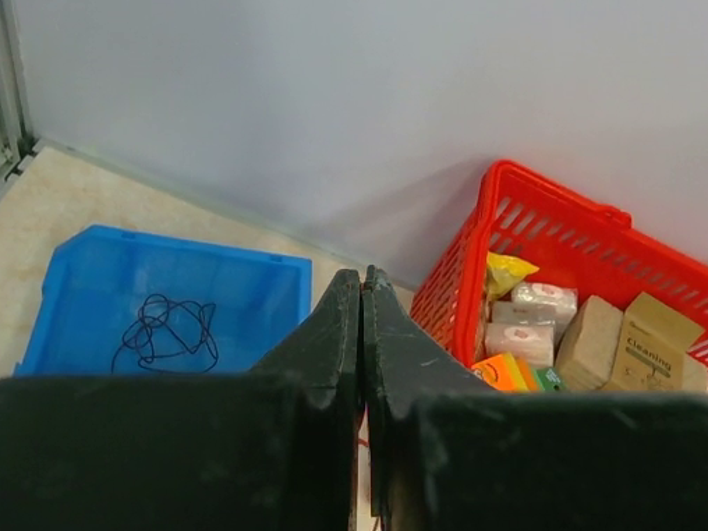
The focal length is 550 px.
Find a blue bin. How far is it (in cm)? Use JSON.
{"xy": [103, 273], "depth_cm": 53.4}
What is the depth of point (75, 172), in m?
0.628
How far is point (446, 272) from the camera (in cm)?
57.3
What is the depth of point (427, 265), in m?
0.688
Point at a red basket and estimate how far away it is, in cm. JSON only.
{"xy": [583, 243], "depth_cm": 57.0}
